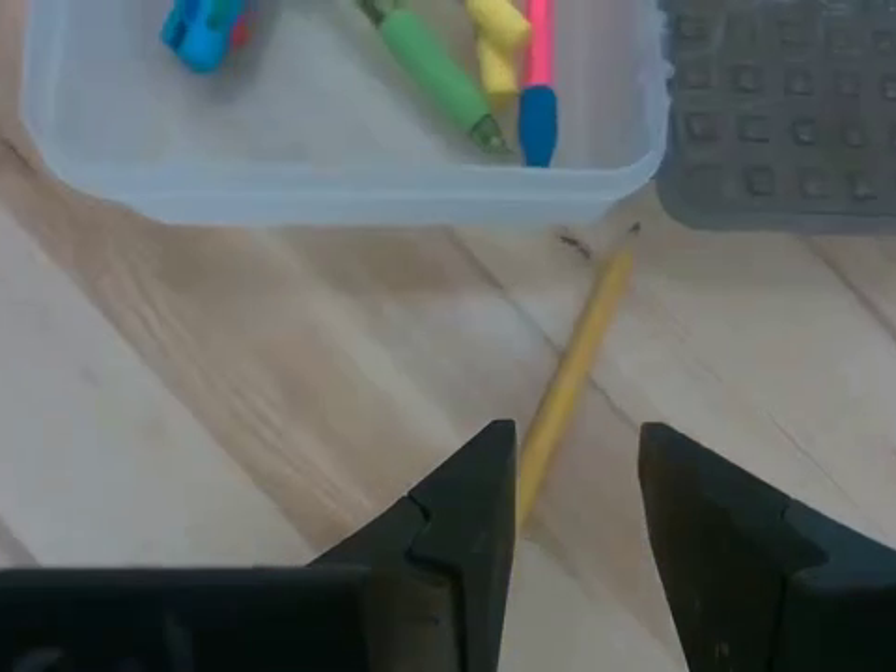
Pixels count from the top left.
Operator: Should the end effector go left or right so it's aligned with the supply box at (336, 178)?
Options: right | left
Robot: left
Operator: How much approach distance remains between the fingertips and the yellow pencil at (562, 391)?
Options: 1.3cm | 4.9cm | 2.5cm | 0.7cm
Robot: 4.9cm
Operator: How far ahead, along the approach direction, is the supply box at (336, 178) from the gripper fingers?
Options: 3.4cm | 1.9cm | 6.0cm | 10.5cm
Robot: 3.4cm
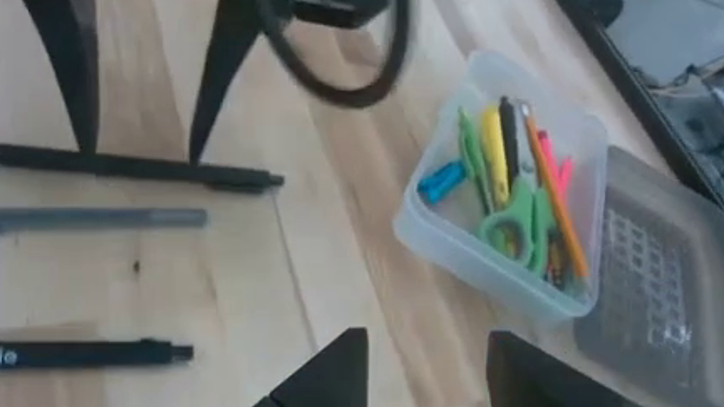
Operator: Should the end effector go left or right so it's aligned with the black printed pen at (9, 354)?
Options: right | left
Robot: left
Operator: How much approach distance remains between the fingertips and the black printed pen at (9, 354)?
Options: 16.2cm | 8.1cm | 11.4cm | 22.9cm
Robot: 8.1cm
Operator: How far ahead, along the approach direction, is the grey pen at (25, 216) from the gripper fingers?
Options: 9.1cm | 13.4cm
Robot: 13.4cm
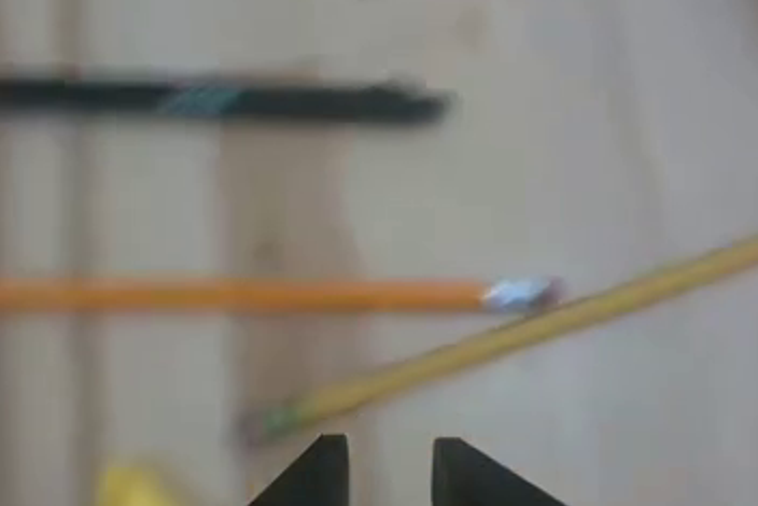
Operator: Should the end effector go left or right so it's aligned with the yellow pencil at (535, 328)?
Options: left | right
Robot: right
Operator: How much approach distance remains between the fingertips and the yellow pencil at (535, 328)?
Options: 6.1cm | 9.2cm
Robot: 9.2cm
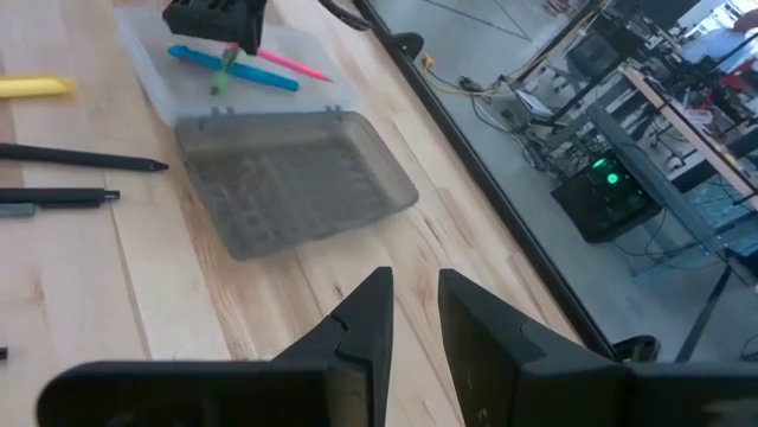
Operator: Should the end effector go left or right so it's aligned with the green stick at (222, 78)?
Options: left | right
Robot: left
Operator: How much approach distance remains between the fingertips and the green stick at (222, 78)?
Options: 7.5cm | 33.0cm | 15.8cm | 3.6cm
Robot: 33.0cm
